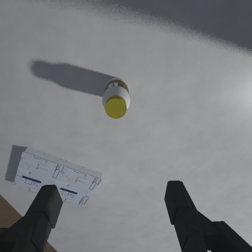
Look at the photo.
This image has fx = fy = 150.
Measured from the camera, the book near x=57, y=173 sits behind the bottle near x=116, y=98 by 6.5 inches.
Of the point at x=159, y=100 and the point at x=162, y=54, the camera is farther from the point at x=159, y=100.
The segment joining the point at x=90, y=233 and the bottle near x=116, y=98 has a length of 22.4 inches.
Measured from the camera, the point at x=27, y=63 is 10.1 inches away.
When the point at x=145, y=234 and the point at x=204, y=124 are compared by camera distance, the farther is the point at x=145, y=234.
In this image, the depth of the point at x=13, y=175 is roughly 15.4 inches.
